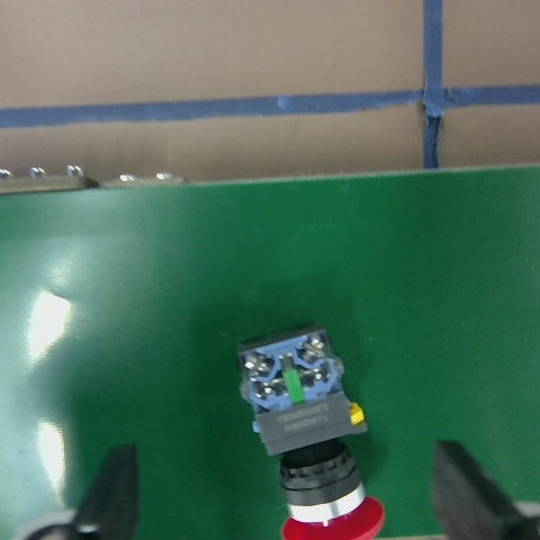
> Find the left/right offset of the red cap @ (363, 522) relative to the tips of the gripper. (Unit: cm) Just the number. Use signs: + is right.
4
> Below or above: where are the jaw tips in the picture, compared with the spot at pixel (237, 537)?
above
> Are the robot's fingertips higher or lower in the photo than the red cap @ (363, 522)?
higher
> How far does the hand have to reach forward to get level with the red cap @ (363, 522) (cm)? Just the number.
4
